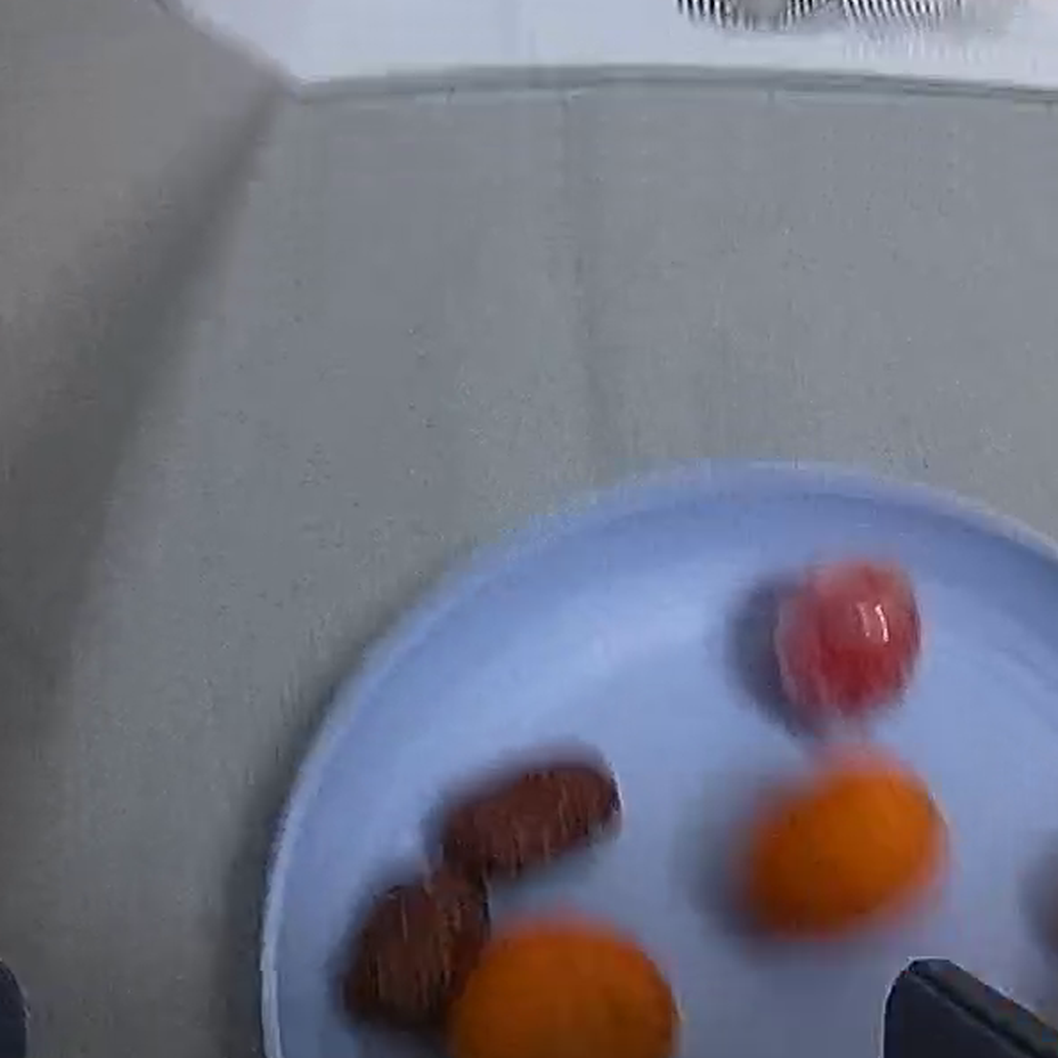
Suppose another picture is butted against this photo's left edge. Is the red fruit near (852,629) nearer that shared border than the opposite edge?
no
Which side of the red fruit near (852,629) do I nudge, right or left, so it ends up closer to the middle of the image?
right
